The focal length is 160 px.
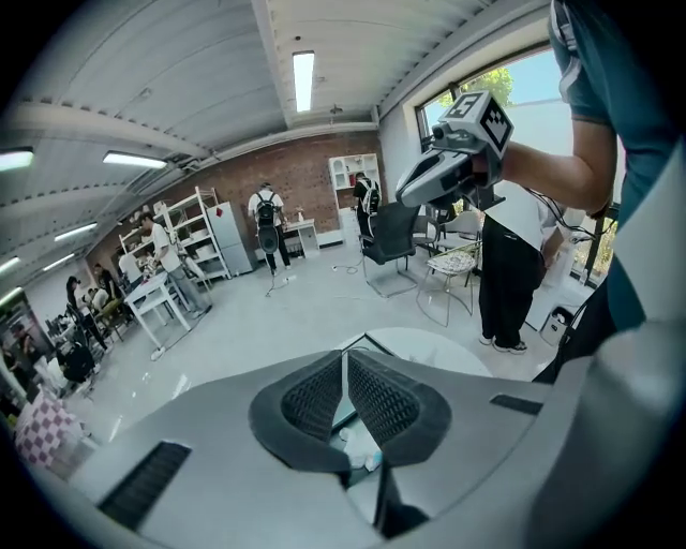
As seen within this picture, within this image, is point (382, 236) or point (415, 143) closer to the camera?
point (382, 236)

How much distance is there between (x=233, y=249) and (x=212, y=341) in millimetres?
3385

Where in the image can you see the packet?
(359, 447)

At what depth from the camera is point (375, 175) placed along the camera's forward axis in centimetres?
528.5

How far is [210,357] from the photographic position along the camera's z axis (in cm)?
202.1

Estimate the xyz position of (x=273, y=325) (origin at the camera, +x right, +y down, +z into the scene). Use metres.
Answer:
(-1.203, 0.943, 2.600)

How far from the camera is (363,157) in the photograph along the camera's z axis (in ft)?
16.20

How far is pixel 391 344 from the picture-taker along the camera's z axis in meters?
0.69

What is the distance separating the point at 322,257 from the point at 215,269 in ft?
13.71

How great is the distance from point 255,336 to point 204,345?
111.1 cm

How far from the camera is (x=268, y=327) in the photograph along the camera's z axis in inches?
101.15

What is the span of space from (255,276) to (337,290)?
3.05 m

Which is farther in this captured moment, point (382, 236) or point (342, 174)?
point (342, 174)

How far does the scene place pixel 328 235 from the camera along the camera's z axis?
629.4cm

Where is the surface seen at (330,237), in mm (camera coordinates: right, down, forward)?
(-504, -1347, 6353)

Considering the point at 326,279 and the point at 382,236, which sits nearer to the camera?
the point at 382,236

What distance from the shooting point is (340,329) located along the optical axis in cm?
232.8

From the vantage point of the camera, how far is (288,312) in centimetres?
287.3
